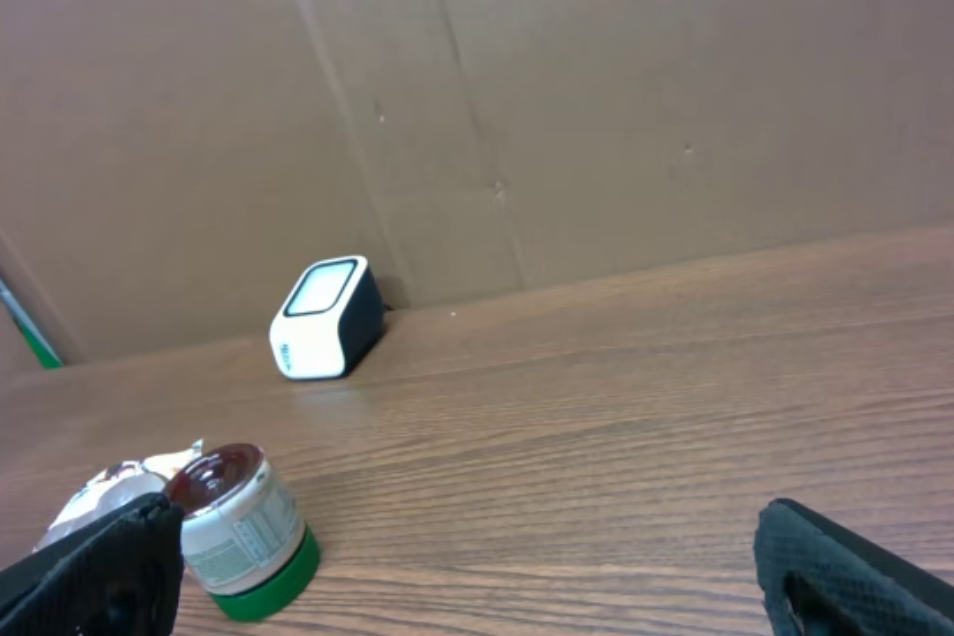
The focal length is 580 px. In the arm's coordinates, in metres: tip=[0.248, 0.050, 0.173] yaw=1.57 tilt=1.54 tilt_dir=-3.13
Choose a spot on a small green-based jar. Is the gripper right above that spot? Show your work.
Small green-based jar: at (241, 527)
Spot straight below the gripper: below the image
Error right in the image ≈ -0.174 m
Error up in the image ≈ 0.157 m
Image right, in the arm's axes = (cos(yaw), sin(yaw)) = (cos(1.57), sin(1.57)) = (0.001, 1.000)
Image up, in the arm's axes = (-sin(yaw), cos(yaw)) = (-1.000, 0.001)
Move = error right × image right + error up × image up = -0.174 × (0.001, 1.000) + 0.157 × (-1.000, 0.001) = (-0.157, -0.174) m
Target = tip + move = (0.248, 0.050) + (-0.157, -0.174) = (0.091, -0.124) m
Distance to move = √((-0.157)² + (-0.174)²) = 0.234 m
Lined up (within 0.02 m)? 0.234 ≥ 0.02, so no
